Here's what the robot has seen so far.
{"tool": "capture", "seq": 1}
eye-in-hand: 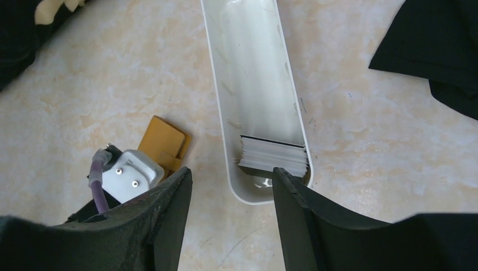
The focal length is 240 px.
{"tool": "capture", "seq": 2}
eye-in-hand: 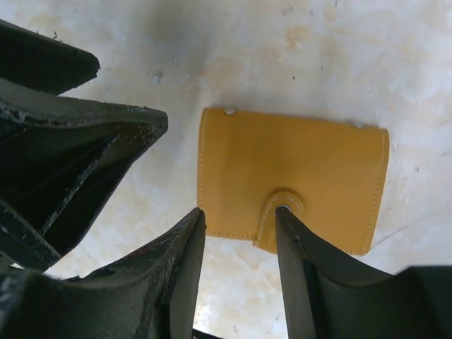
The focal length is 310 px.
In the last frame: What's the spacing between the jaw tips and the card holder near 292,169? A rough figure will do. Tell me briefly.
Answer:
4 cm in a straight line.
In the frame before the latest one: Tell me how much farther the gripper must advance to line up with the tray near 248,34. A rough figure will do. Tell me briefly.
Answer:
It's 31 cm.
